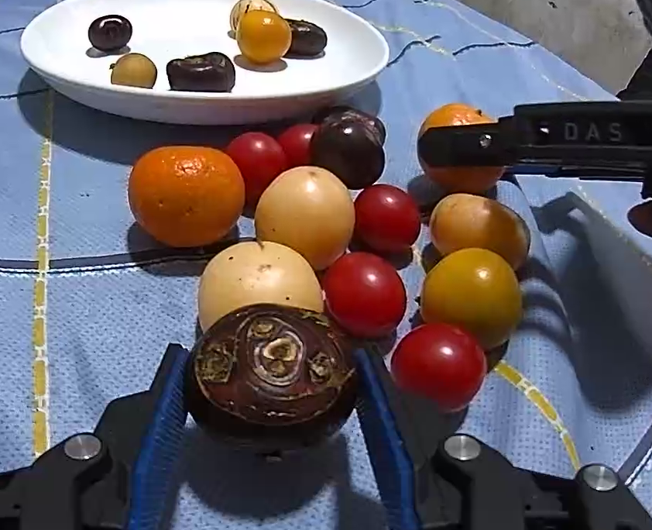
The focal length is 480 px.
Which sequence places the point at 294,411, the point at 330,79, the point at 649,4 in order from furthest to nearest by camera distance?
the point at 330,79 → the point at 649,4 → the point at 294,411

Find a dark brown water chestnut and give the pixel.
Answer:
[270,373]

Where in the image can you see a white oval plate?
(340,70)

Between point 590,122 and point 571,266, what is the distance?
0.102m

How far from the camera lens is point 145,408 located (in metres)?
0.088

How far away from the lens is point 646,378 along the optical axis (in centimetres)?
17.0

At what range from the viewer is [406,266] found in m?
0.202

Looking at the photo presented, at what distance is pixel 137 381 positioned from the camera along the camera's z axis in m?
0.142

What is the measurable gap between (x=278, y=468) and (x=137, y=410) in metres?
0.058

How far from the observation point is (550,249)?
0.226 meters

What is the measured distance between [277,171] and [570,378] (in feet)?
0.492

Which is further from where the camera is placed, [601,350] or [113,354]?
[601,350]

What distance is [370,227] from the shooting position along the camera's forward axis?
19.3 centimetres

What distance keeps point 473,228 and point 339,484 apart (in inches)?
4.22

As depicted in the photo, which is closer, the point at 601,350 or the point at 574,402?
the point at 574,402

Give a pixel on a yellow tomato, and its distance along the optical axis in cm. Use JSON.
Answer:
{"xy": [264, 36], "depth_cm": 29.1}

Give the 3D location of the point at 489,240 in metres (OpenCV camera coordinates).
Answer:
(0.064, -0.009, 0.179)

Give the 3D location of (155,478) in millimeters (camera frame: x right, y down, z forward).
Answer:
(-30, 39, 76)

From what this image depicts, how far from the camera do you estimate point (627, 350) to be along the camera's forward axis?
18.2 cm

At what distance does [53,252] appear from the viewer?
0.171m
